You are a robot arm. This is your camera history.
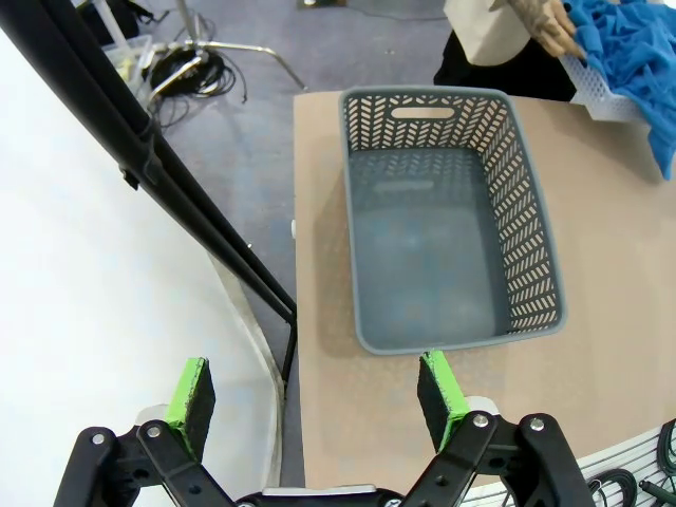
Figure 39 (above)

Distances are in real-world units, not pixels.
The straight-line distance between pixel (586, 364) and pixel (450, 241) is 27 centimetres.
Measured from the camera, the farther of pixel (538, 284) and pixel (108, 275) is pixel (108, 275).
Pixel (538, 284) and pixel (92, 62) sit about 47 centimetres from each other.
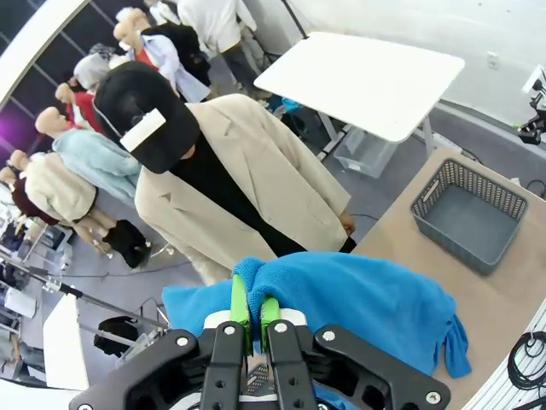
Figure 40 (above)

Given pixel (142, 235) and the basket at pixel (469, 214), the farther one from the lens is pixel (142, 235).
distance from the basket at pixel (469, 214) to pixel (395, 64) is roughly 88 centimetres
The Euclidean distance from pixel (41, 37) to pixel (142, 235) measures 401 centimetres.
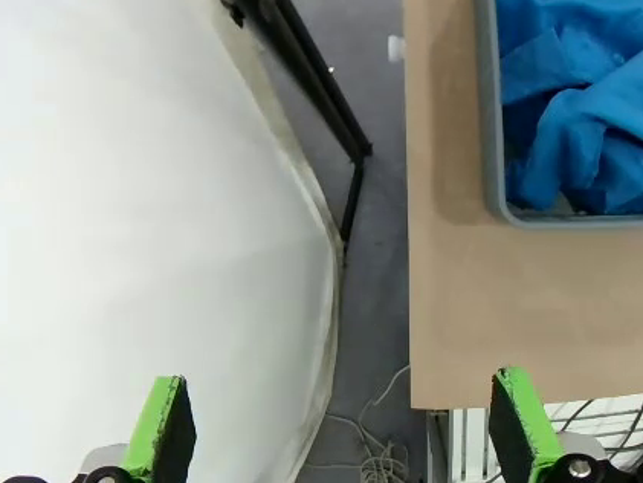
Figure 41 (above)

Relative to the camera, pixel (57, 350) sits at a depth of 41 centimetres.
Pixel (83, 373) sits 44 centimetres from the camera.
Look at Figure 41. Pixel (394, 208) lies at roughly 141 centimetres from the camera.
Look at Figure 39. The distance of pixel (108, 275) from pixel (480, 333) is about 58 centimetres.
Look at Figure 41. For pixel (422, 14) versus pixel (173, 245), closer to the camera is pixel (422, 14).
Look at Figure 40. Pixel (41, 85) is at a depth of 410 centimetres.
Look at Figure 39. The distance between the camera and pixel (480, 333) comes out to 46 centimetres.
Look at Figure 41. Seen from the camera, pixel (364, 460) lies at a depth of 143 centimetres.
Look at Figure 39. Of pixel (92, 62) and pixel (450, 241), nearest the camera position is pixel (92, 62).
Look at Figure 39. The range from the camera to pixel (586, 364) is 45 centimetres.
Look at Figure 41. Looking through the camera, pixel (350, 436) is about 143 centimetres away.
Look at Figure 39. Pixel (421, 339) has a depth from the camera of 46 centimetres.
